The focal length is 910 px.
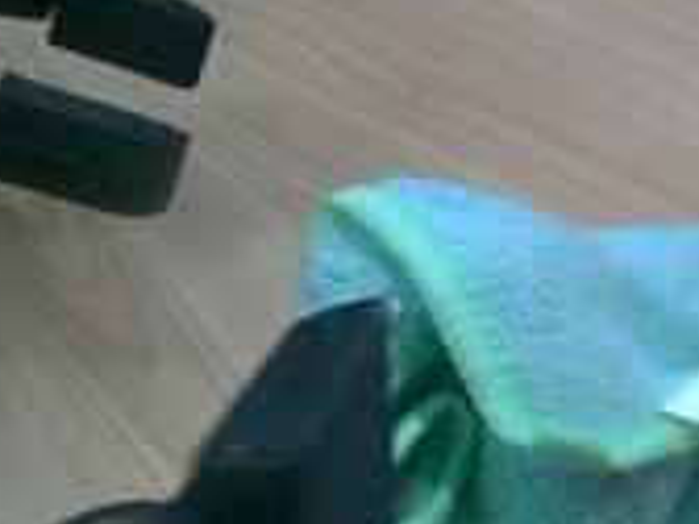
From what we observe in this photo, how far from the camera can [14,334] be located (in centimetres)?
27.8

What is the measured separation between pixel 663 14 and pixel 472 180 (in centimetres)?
10.8

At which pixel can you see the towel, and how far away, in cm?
(584,496), 11.6 cm

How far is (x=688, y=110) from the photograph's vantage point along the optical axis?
0.267 meters

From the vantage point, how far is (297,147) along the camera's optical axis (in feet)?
1.024

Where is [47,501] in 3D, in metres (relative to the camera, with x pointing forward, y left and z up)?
(0.225, 0.067, -0.056)

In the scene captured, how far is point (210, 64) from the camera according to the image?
1.240 feet

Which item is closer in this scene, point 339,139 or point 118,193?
point 118,193

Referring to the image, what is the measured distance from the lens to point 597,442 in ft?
0.348

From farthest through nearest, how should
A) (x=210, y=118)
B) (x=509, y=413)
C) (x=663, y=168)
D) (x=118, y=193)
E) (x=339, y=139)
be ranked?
(x=210, y=118)
(x=339, y=139)
(x=663, y=168)
(x=118, y=193)
(x=509, y=413)

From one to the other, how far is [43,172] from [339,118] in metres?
0.120

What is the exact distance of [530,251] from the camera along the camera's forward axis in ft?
0.361

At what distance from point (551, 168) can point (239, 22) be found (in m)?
0.185

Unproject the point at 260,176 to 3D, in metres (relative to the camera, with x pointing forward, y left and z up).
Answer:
(0.305, 0.027, 0.027)

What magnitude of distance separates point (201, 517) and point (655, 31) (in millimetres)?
283

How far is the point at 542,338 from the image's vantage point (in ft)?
0.332

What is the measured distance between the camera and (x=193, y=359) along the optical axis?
247 mm

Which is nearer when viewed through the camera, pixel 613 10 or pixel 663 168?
pixel 663 168
